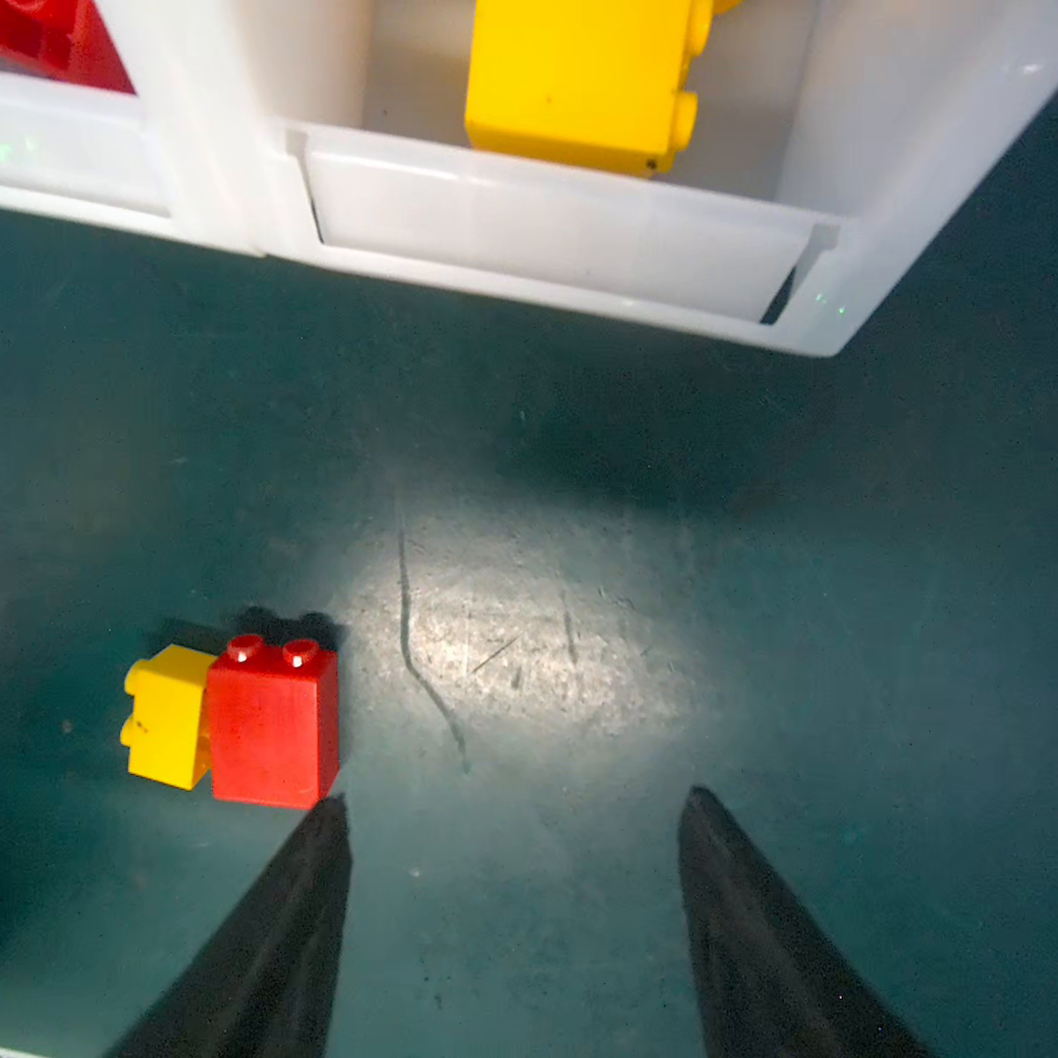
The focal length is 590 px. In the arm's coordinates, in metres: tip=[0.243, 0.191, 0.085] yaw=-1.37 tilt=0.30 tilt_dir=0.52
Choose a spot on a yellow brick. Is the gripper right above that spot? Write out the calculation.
Yellow brick: at (165, 733)
Spot straight below the gripper: (518, 632)
Error right in the picture: about -0.098 m
Error up in the picture: about -0.025 m
Picture right, in the arm's axes = (cos(yaw), sin(yaw)) = (cos(-1.37), sin(-1.37)) = (0.199, -0.980)
Picture up, in the arm's axes = (-sin(yaw), cos(yaw)) = (0.980, 0.199)
Move = error right * picture right + error up * picture up = -0.098 * (0.199, -0.980) + (-0.025) * (0.980, 0.199) = (-0.044, 0.091) m
Goal = tip + move = (0.243, 0.191) + (-0.044, 0.091) = (0.199, 0.282) m
Length of the move = sqrt((-0.044)^2 + 0.091^2) = 0.101 m
Lined up (within 0.02 m)? 0.101 >= 0.02, so no
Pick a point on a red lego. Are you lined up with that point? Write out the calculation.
Red lego: at (271, 692)
Spot straight below the gripper: (518, 632)
Error right in the picture: about -0.067 m
Error up in the picture: about -0.012 m
Picture right, in the arm's axes = (cos(yaw), sin(yaw)) = (cos(-1.37), sin(-1.37)) = (0.199, -0.980)
Picture up, in the arm's axes = (-sin(yaw), cos(yaw)) = (0.980, 0.199)
Move = error right * picture right + error up * picture up = -0.067 * (0.199, -0.980) + (-0.012) * (0.980, 0.199) = (-0.025, 0.063) m
Goal = tip + move = (0.243, 0.191) + (-0.025, 0.063) = (0.218, 0.254) m
Length of the move = sqrt((-0.025)^2 + 0.063^2) = 0.068 m
Lined up (within 0.02 m)? 0.068 >= 0.02, so no
